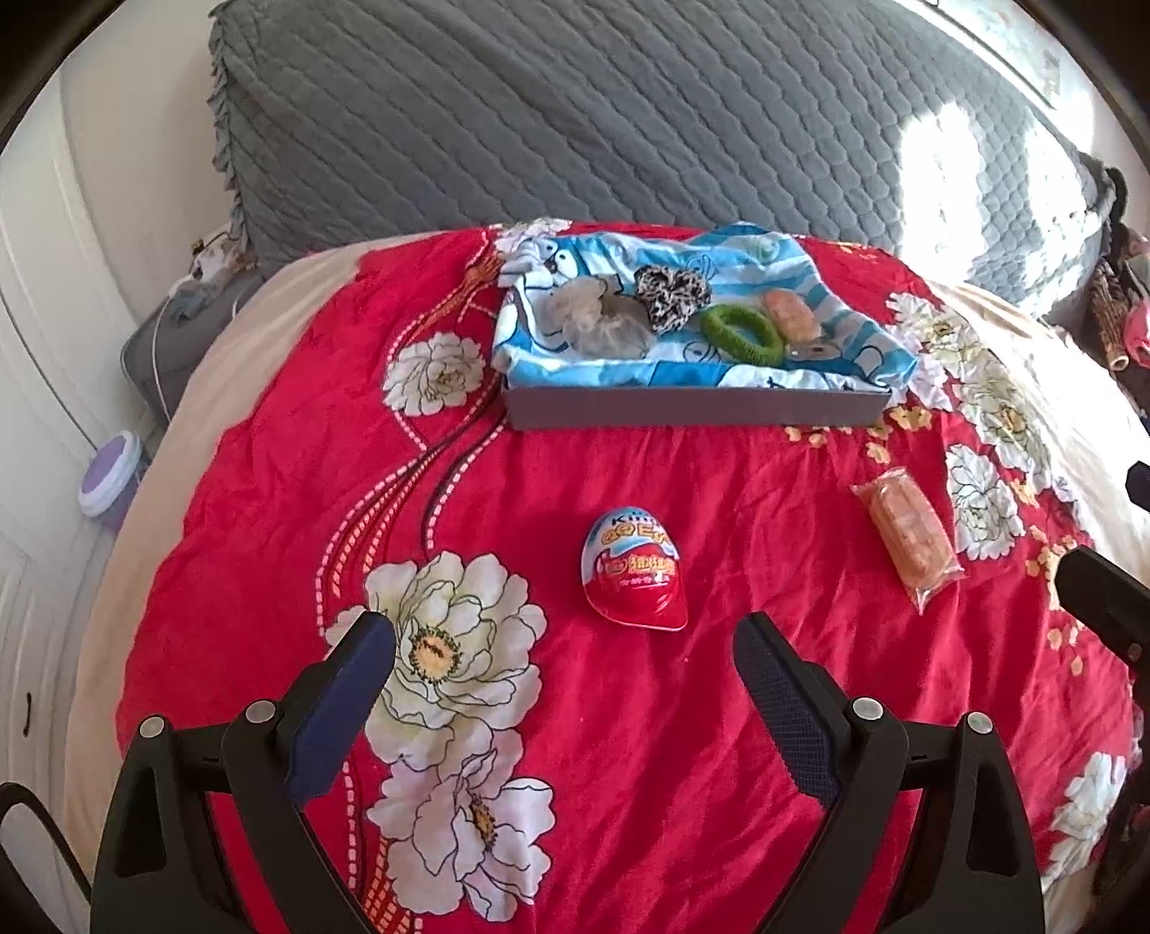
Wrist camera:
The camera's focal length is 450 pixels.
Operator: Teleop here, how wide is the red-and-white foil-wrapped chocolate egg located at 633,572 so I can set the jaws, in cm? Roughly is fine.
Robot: 5cm
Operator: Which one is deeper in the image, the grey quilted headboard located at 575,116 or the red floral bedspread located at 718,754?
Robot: The grey quilted headboard
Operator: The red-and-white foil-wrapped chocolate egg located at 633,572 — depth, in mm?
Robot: 214mm
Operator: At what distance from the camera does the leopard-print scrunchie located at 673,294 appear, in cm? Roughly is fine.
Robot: 36cm
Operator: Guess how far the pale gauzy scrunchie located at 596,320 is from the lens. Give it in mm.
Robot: 345mm
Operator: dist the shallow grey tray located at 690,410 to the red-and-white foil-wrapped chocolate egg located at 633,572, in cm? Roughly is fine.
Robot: 14cm
